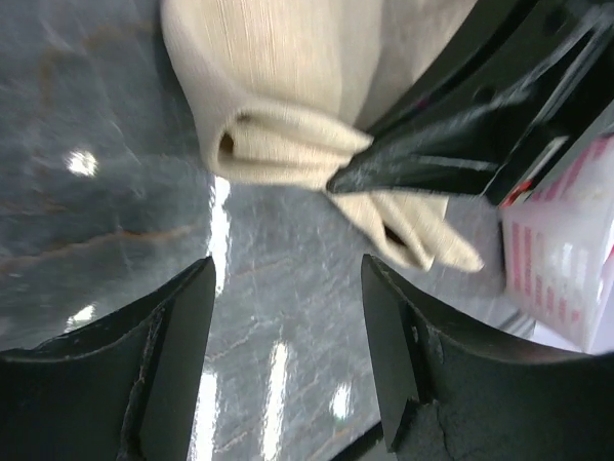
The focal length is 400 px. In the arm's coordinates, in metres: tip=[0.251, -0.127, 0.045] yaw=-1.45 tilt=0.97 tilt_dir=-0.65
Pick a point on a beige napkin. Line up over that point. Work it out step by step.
Beige napkin: pixel (291, 58)
Spot straight below the gripper: (222, 242)
Offset right in the image: about 0.034 m
Offset up in the image: about 0.079 m
Image right, in the arm's axes = (cos(yaw), sin(yaw)) = (cos(-1.45), sin(-1.45)) = (0.121, -0.993)
Image up, in the arm's axes = (-sin(yaw), cos(yaw)) = (0.993, 0.121)
Move = offset right * image right + offset up * image up = 0.034 * (0.121, -0.993) + 0.079 * (0.993, 0.121) = (0.083, -0.024) m
Goal = tip + move = (0.251, -0.127) + (0.083, -0.024) = (0.334, -0.151) m
Length of the move = sqrt(0.083^2 + (-0.024)^2) = 0.086 m
Lined up before the move (within 0.02 m)? 0.086 >= 0.02, so no
